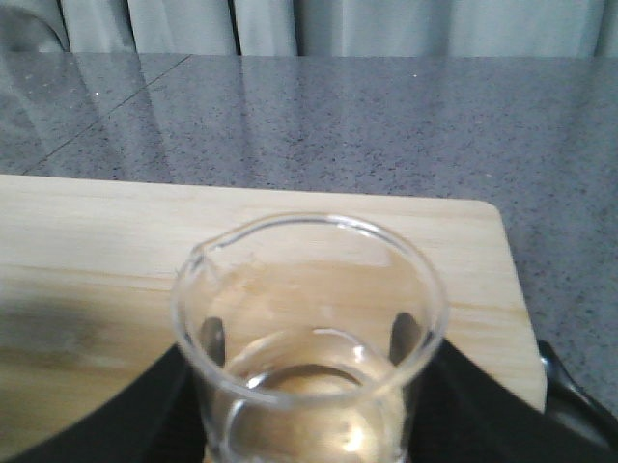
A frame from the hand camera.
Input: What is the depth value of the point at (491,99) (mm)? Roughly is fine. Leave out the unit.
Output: 380
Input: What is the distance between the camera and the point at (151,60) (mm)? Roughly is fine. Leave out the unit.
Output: 519
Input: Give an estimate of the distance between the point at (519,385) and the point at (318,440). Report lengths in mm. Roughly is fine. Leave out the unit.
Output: 77
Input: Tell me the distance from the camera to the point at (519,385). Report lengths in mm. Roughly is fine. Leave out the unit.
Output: 138
